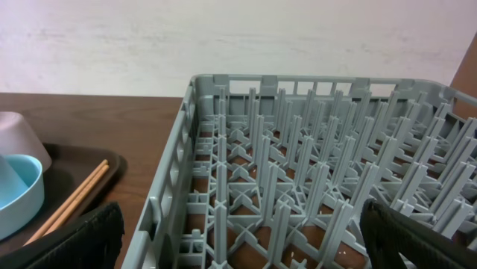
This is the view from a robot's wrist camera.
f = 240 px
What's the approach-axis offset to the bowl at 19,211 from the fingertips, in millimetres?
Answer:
Counting only the direction the gripper points, the bowl at 19,211 is ahead of the jaw tips by 124 millimetres.
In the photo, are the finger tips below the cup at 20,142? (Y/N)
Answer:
Y.
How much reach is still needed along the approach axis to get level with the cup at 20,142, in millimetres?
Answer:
Ignoring sideways offset, the cup at 20,142 is ahead of the fingertips along the tool axis by 206 millimetres.
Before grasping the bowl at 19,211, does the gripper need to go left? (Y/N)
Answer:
Y.
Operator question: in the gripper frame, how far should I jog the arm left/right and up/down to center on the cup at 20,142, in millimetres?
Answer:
To line the gripper up with the cup at 20,142 in its own frame, it should move 284 millimetres left and 69 millimetres down.
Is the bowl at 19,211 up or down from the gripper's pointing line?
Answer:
For pointing at the bowl at 19,211, the required vertical shift in the end effector's frame is down.
